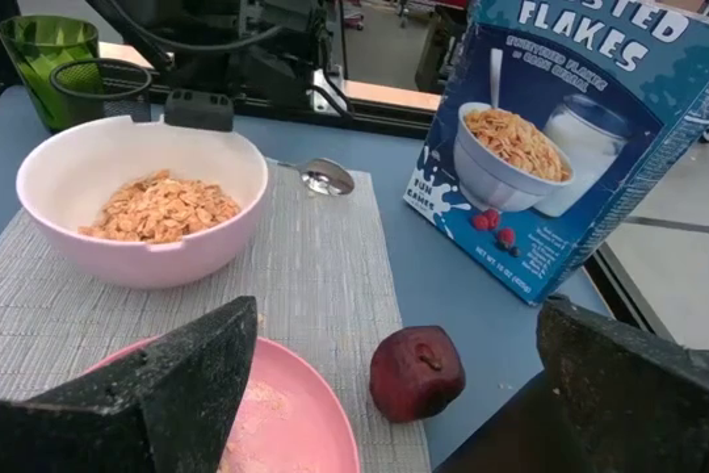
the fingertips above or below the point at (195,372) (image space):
above
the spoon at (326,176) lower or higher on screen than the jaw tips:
higher
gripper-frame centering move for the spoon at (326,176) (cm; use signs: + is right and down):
(-4.3, 5.5)
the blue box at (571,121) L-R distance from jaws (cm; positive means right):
17.0
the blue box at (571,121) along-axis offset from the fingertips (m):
0.264
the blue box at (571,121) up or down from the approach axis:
up
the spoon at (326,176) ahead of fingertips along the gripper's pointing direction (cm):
42.2
